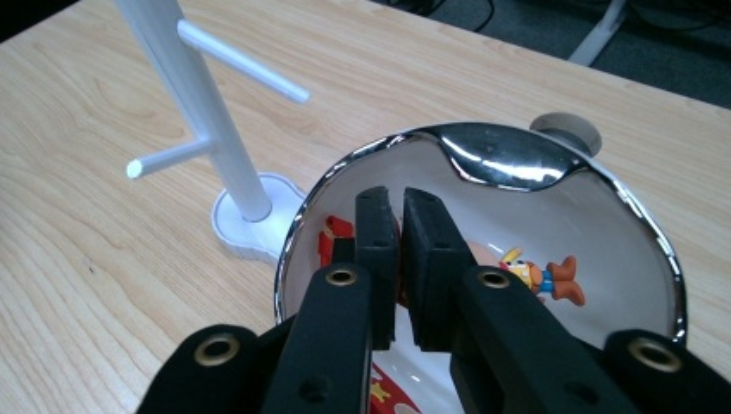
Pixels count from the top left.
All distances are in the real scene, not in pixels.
<question>Say how far point <197, 338> is from point <211, 309>. Reply in plain English.</question>
<answer>Around 7.0 inches.</answer>
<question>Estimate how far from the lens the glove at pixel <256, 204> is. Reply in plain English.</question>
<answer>The camera can't see the glove from here.</answer>
